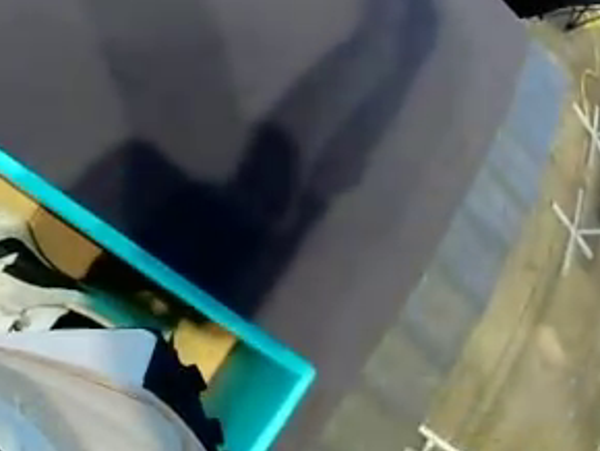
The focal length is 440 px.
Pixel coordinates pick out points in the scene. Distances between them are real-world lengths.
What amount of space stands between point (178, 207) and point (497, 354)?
1.56 metres

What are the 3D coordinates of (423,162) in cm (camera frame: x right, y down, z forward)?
(14.0, -7.4, 48.1)

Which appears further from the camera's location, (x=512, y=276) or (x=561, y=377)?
(x=561, y=377)

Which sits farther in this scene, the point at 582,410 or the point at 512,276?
the point at 582,410

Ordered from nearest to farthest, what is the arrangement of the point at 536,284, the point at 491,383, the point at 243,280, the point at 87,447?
the point at 87,447 → the point at 243,280 → the point at 491,383 → the point at 536,284

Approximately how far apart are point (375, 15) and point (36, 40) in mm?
367

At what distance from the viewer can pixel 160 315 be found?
34.9cm

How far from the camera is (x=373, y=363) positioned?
1.428ft

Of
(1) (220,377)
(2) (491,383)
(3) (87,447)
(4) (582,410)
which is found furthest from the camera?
(4) (582,410)

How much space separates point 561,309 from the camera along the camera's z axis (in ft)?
5.75

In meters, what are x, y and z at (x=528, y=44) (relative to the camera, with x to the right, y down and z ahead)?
(0.382, -0.308, 0.607)

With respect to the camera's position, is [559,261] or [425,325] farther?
[559,261]

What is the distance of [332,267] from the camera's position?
42.2 centimetres

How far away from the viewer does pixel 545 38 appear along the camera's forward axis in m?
1.94

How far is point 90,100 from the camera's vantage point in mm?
345

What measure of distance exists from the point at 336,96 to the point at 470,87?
0.698ft

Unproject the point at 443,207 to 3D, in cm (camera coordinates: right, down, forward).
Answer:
(16.6, -2.4, 48.8)

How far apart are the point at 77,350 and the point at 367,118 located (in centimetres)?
40.6

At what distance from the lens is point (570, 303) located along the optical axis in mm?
1789

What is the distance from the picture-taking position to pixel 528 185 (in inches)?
22.09

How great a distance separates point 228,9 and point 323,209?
22.6 centimetres

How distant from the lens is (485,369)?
1.52m

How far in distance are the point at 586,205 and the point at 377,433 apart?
206.3cm
